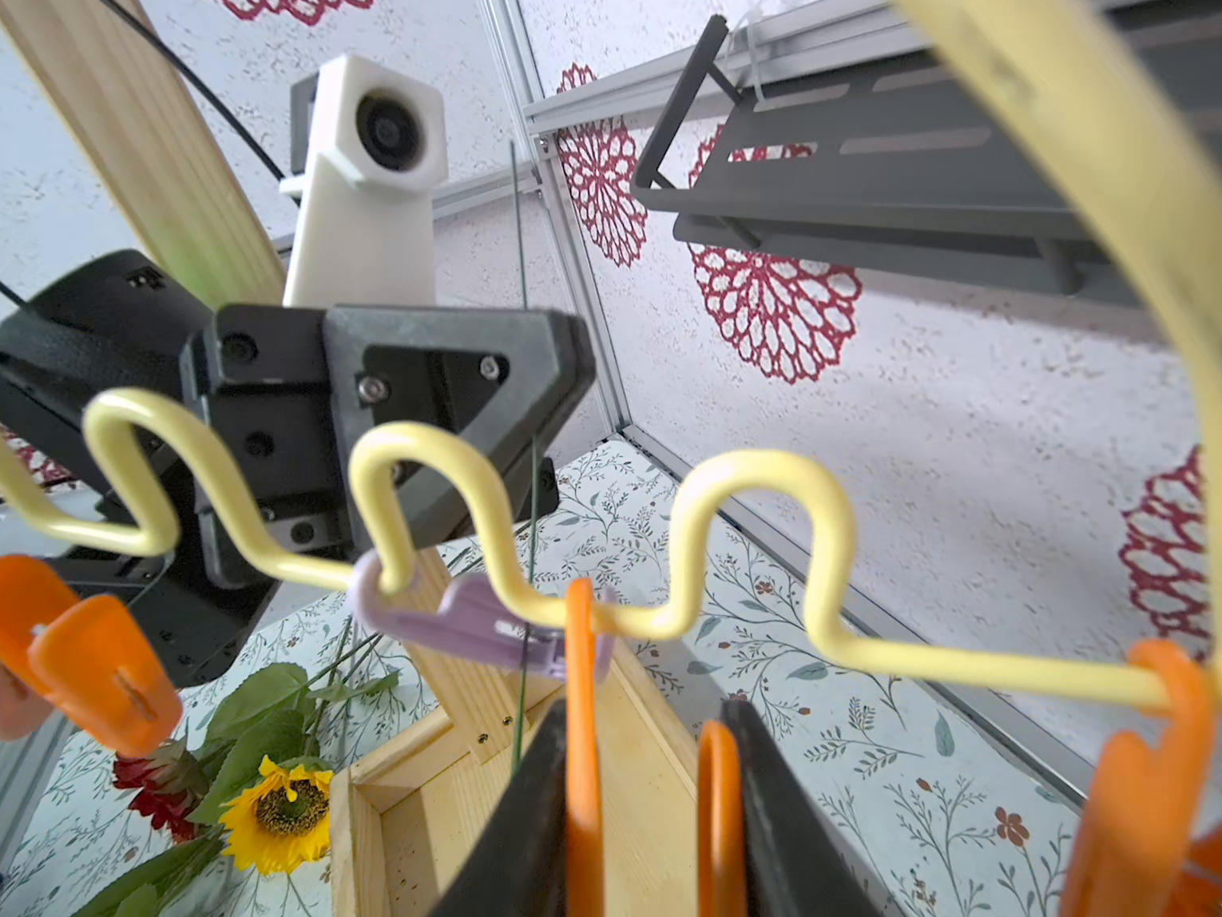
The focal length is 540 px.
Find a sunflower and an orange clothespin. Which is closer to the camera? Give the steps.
Sunflower: pixel (276, 822), depth ≈ 41.9 cm
Orange clothespin: pixel (724, 865), depth ≈ 7.3 cm
Comparison: 7.3 < 41.9
Closer: orange clothespin
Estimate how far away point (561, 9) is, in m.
0.55
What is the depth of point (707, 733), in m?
0.08
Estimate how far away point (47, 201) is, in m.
0.51
